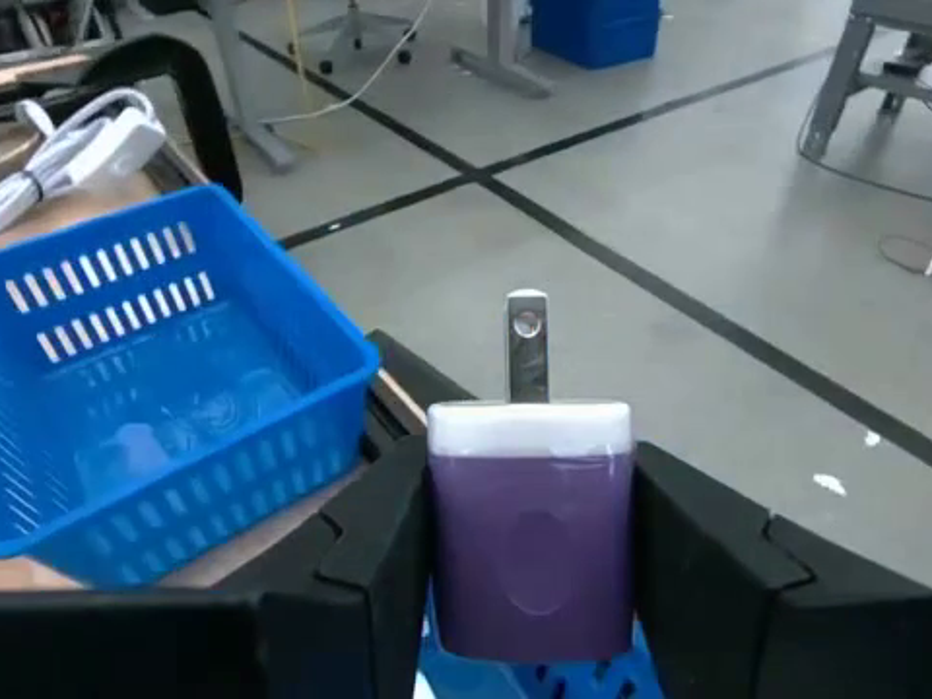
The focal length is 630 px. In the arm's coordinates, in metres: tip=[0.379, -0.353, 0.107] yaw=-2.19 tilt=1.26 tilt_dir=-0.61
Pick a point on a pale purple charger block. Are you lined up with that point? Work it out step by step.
Pale purple charger block: pixel (529, 521)
Spot straight below the gripper: (519, 459)
Offset right in the picture ≈ 0.000 m
Offset up in the picture ≈ -0.024 m
Picture right, in the arm's axes = (cos(yaw), sin(yaw)) = (cos(-2.19), sin(-2.19)) = (-0.580, -0.814)
Picture up, in the arm's axes = (-sin(yaw), cos(yaw)) = (0.814, -0.580)
Move = offset right · picture right + offset up · picture up = 0.000 · (-0.580, -0.814) + (-0.024) · (0.814, -0.580) = (-0.020, 0.014) m
Goal = tip + move = (0.379, -0.353) + (-0.020, 0.014) = (0.359, -0.339) m
Length of the move = √((-0.020)² + 0.014²) = 0.024 m
Lined up (within 0.02 m)? 0.024 ≥ 0.02, so no
